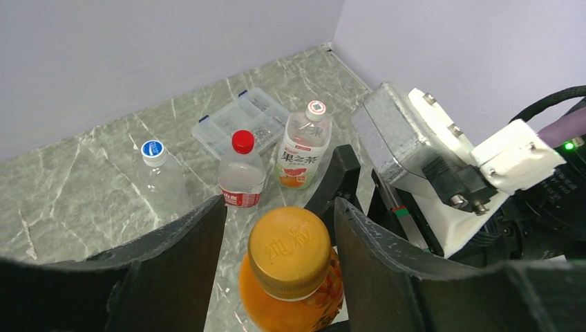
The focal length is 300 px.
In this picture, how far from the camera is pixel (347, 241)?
About 0.113 m
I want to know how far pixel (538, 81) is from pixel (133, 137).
About 0.828 m
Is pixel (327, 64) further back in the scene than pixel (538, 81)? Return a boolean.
True
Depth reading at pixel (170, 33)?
About 0.594 m
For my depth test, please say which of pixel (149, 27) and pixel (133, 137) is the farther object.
Pixel (133, 137)
